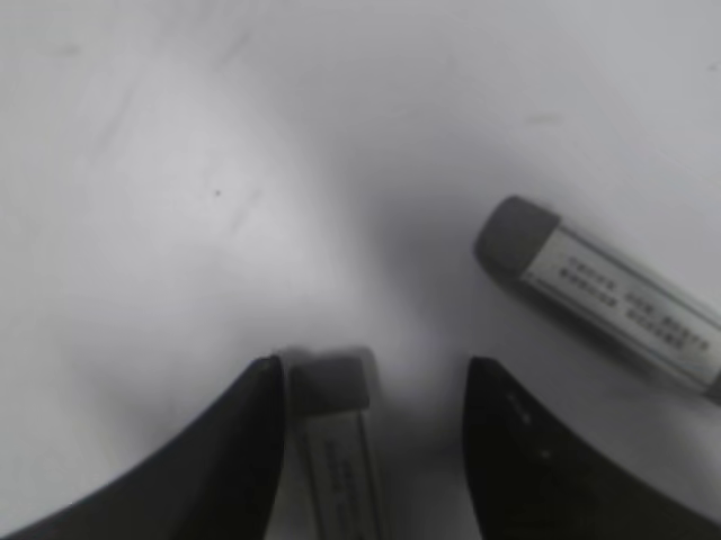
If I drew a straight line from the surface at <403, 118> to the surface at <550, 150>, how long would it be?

about 32 mm

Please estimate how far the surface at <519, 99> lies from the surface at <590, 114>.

about 15 mm

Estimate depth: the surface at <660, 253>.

about 119 mm

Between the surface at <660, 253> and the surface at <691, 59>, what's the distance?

about 41 mm

